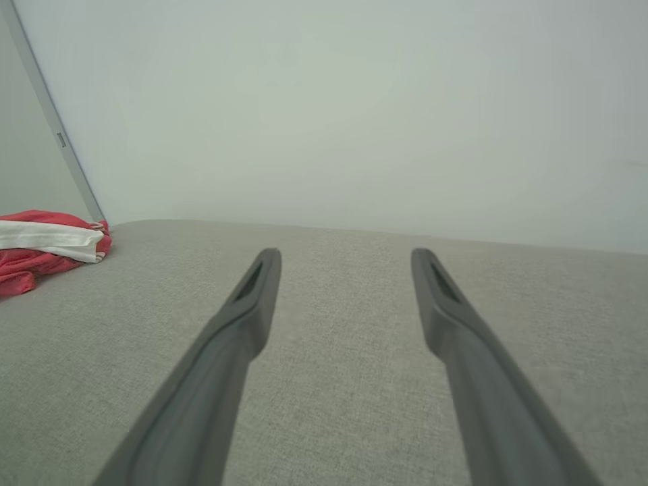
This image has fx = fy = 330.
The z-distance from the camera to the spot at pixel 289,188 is 68 cm.
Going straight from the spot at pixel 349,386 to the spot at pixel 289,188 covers 50 cm.
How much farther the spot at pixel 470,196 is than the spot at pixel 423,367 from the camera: 30 cm.
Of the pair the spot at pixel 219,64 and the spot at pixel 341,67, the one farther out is the spot at pixel 219,64.
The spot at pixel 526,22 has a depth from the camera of 41 cm.
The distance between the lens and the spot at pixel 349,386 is 23 cm.
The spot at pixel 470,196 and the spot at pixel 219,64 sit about 52 cm from each other.
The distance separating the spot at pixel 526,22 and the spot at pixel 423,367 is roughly 47 cm.
